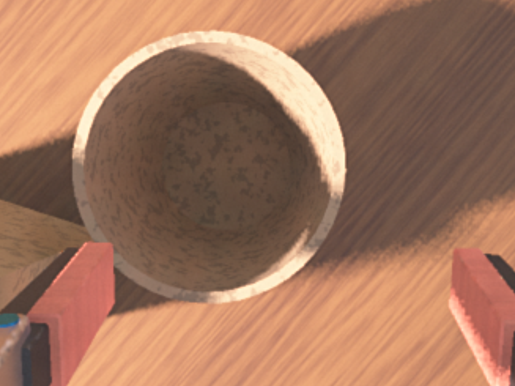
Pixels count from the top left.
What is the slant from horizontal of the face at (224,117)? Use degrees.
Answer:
0
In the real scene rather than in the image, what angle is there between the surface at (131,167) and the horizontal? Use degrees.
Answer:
81
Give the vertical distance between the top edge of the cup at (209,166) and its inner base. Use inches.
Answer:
3.0
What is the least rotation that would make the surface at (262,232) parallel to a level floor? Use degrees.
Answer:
78
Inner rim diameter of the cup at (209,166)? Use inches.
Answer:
2.6
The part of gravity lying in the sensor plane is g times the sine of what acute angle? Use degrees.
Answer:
2
